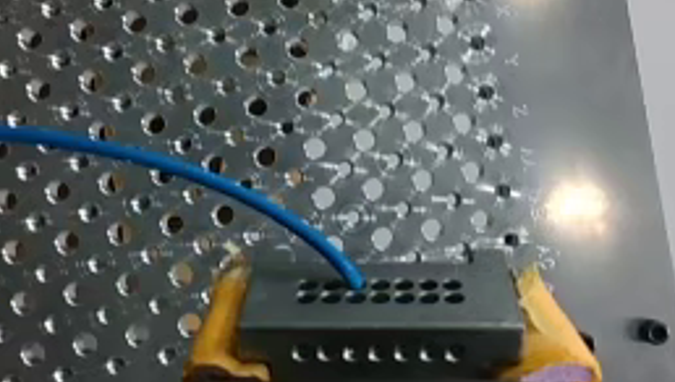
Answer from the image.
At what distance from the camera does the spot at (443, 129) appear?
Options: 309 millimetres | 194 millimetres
309 millimetres
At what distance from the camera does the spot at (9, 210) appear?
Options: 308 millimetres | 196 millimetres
308 millimetres
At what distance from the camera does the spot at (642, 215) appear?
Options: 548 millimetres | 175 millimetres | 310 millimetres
310 millimetres
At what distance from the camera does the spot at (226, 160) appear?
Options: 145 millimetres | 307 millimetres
307 millimetres
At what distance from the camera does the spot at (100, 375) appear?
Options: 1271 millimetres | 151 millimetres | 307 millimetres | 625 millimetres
307 millimetres
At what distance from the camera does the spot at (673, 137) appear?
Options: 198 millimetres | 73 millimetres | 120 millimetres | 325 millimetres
325 millimetres
